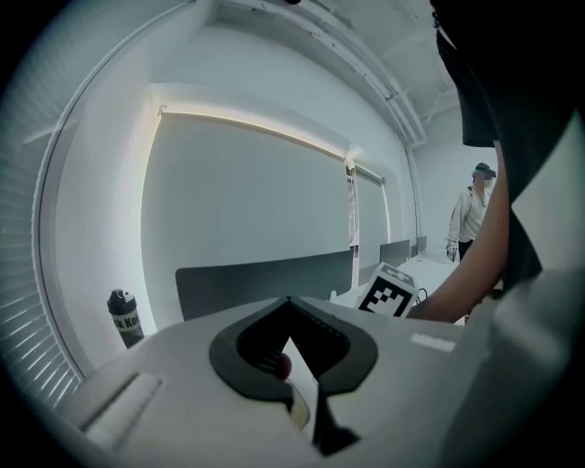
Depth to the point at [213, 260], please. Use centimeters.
Roughly 56.0 cm from the viewpoint.
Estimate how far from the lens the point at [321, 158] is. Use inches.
Maybe 35.9 in.
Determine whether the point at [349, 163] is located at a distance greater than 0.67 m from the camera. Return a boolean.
true
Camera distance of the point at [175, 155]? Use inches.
The point at [175, 155] sits about 18.3 in away.
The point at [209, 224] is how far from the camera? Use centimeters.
It's roughly 55.6 cm from the lens.
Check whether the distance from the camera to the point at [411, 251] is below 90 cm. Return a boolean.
false
